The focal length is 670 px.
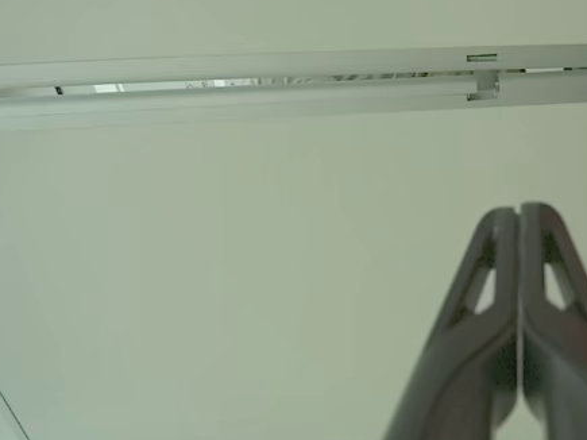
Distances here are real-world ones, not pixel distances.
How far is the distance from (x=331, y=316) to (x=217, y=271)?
16.6 cm

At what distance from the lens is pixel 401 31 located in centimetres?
73.5

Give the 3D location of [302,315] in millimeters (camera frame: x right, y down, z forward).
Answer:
(17, 136, 989)

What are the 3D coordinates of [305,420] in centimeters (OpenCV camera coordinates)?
(2.4, 32.0, 112.0)

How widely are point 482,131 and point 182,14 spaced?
362mm

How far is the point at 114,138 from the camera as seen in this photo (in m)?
0.876

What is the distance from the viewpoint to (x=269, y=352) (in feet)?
3.419

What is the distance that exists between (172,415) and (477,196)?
2.015 ft

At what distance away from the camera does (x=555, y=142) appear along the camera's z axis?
768 mm

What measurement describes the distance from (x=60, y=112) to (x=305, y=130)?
27.7 centimetres

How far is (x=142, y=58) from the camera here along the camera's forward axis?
0.824 metres

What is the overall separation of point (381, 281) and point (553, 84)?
1.203ft

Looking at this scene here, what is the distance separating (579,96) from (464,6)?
0.578 ft

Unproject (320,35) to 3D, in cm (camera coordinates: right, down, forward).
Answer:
(2.9, -20.6, 76.2)

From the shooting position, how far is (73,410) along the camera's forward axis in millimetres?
1173

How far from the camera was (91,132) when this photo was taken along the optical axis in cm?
87.8

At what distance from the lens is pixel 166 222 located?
934mm

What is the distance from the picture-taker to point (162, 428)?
1174 millimetres
